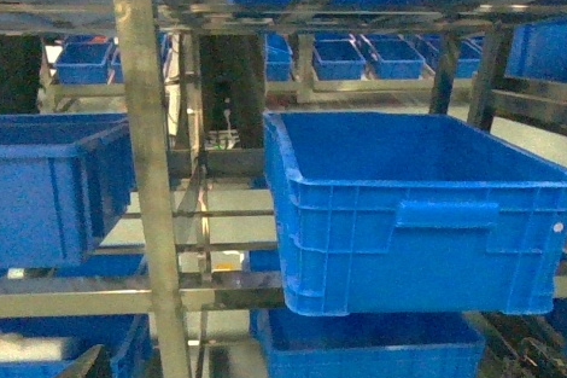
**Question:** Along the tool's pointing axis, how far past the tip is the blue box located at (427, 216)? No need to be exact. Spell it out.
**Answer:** Thirty-six centimetres

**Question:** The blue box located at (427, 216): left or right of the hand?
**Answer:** Right

